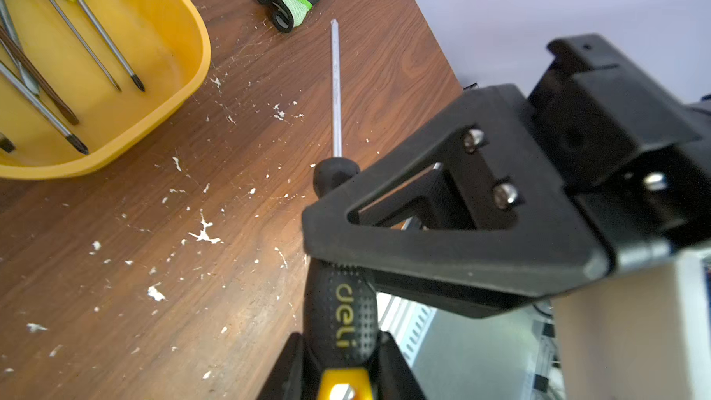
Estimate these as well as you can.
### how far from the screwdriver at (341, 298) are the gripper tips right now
22 millimetres in a straight line.

